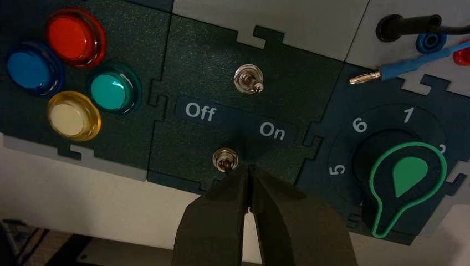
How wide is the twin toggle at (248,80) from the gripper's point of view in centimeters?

1.7 cm

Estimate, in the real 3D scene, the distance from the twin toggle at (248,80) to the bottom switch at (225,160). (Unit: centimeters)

5.3 cm

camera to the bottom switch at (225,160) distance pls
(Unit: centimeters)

15.3 cm

